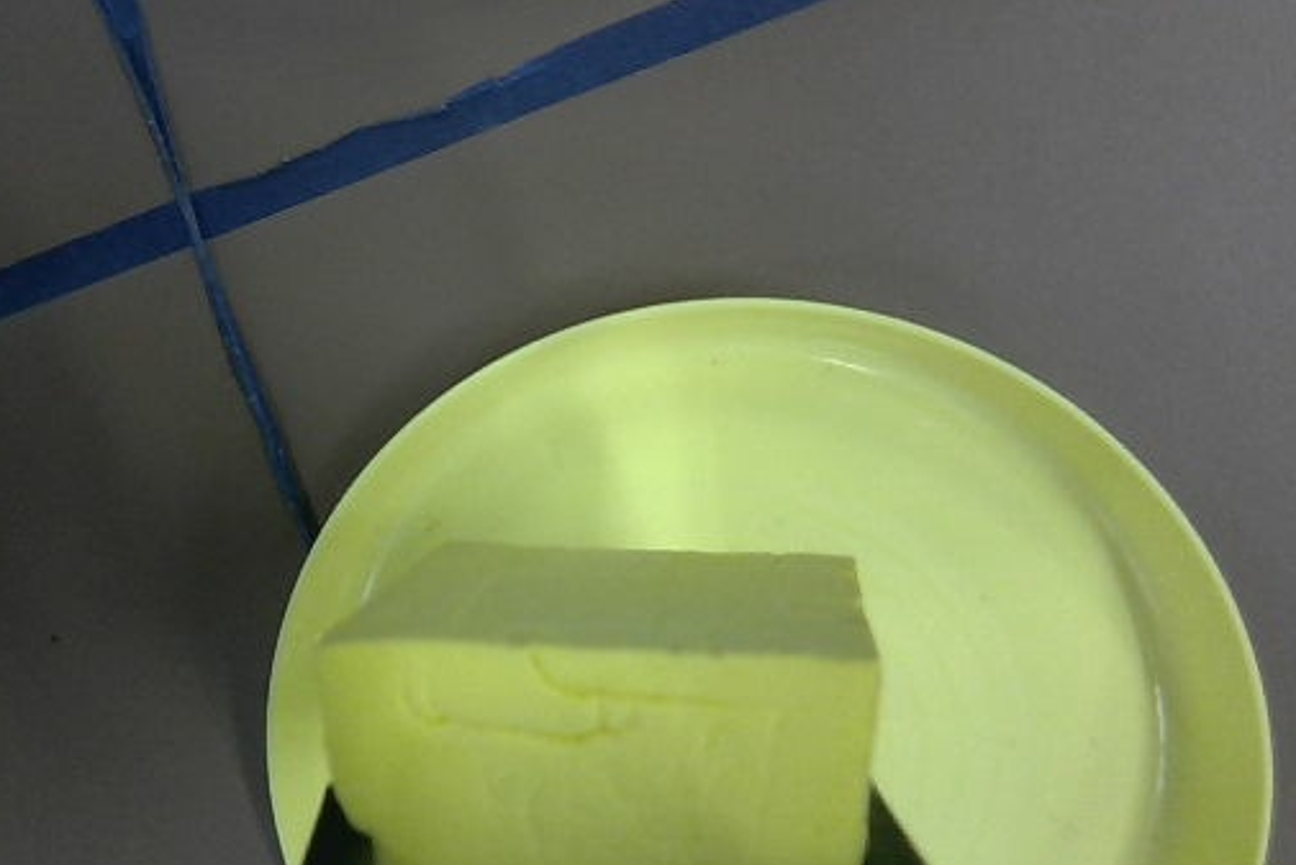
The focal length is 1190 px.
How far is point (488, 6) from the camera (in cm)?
23.7
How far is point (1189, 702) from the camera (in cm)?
23.0
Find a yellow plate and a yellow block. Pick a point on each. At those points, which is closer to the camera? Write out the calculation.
Yellow plate: at (1020, 560), depth ≈ 23.3 cm
Yellow block: at (609, 784), depth ≈ 13.3 cm
Comparison: 13.3 < 23.3
Closer: yellow block
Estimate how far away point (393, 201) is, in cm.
24.7
